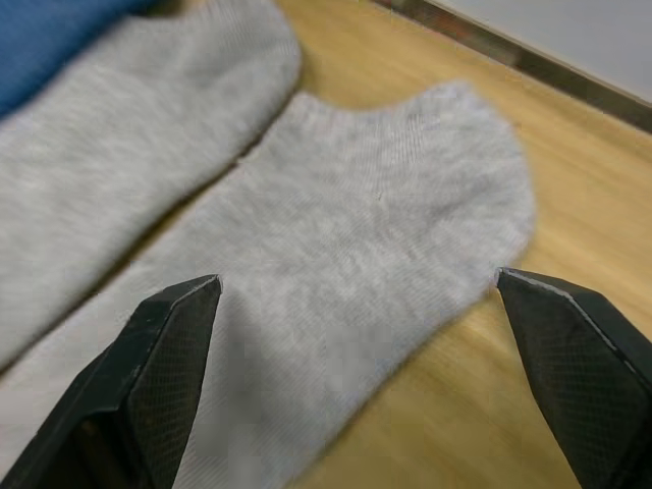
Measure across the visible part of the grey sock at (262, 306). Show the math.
True size ≈ 8.2 cm
Endpoints: (180, 221), (358, 406)
Apparent size = √((358 - 180)² + (406 - 221)²) = 257 px
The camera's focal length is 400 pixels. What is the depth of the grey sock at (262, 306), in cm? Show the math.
Distance = focal length · true size / apparent size = 400 · 8.2 / 257 = 12.8 cm
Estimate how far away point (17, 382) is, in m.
0.120
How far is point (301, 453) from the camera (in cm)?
10.6
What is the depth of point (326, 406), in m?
0.109
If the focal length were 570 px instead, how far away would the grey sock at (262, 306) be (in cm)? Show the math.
Distance = focal length · true size / apparent size = 570 · 8.2 / 257 = 18.2 cm
